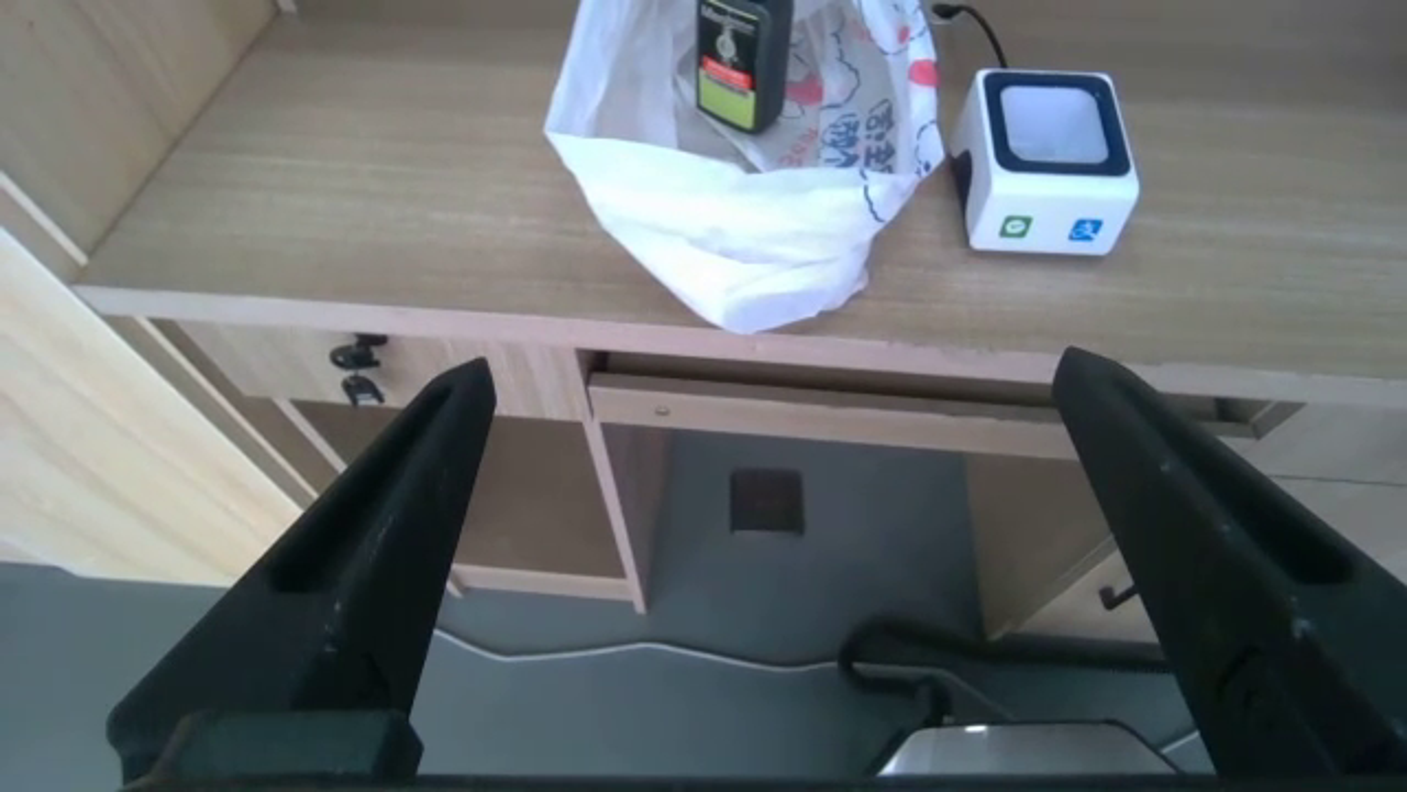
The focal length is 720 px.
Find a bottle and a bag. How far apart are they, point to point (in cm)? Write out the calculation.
Bottle: at (730, 91), depth ≈ 50.3 cm
Bag: at (750, 216), depth ≈ 39.1 cm
Difference across the image ≈ 11.8 cm
Depth difference = 50.3 - 39.1 = 11.2 cm
Total distance = √(difference across the image² + depth difference²) = √(11.8² + 11.2²) = 16.3 cm
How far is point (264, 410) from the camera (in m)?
0.62
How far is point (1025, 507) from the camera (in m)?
0.90
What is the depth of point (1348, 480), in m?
0.55
